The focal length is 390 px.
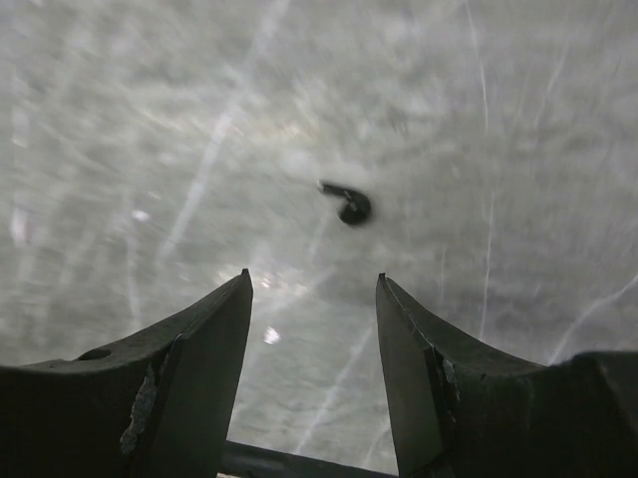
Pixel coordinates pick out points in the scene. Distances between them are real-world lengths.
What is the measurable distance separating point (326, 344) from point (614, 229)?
0.161m

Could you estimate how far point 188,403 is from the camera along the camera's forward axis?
3.31 inches

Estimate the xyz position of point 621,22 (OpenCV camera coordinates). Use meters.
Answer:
(0.140, -0.102, 0.184)

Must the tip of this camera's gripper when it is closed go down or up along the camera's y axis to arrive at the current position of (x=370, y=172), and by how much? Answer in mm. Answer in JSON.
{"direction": "up", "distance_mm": 53}

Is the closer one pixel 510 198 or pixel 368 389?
pixel 510 198

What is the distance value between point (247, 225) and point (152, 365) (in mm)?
159

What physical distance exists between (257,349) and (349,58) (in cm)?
17.1

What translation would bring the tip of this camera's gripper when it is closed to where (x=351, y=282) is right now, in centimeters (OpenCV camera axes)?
(1.9, 0.7, 6.9)

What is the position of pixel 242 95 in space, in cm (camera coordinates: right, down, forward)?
(-4.6, -7.9, 21.7)

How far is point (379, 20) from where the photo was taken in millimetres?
201

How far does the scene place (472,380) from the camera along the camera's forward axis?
53mm

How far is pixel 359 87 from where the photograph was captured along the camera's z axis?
0.206 m

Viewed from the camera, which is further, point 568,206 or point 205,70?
point 205,70

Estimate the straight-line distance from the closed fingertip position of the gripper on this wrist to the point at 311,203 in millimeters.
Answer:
77

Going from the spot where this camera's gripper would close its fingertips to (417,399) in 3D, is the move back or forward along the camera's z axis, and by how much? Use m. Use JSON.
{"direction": "back", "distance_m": 0.068}

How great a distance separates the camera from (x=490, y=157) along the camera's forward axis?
7.85 inches

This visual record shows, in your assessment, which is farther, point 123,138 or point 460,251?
point 123,138

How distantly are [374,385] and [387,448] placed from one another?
0.039 metres

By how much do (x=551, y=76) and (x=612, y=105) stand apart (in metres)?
0.032

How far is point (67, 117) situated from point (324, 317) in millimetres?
197

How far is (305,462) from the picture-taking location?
0.236 meters

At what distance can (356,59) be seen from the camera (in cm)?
20.5

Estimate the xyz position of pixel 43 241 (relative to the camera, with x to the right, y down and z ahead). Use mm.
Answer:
(-181, 3, 248)

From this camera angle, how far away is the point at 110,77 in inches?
8.98

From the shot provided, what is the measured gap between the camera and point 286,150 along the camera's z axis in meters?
0.216
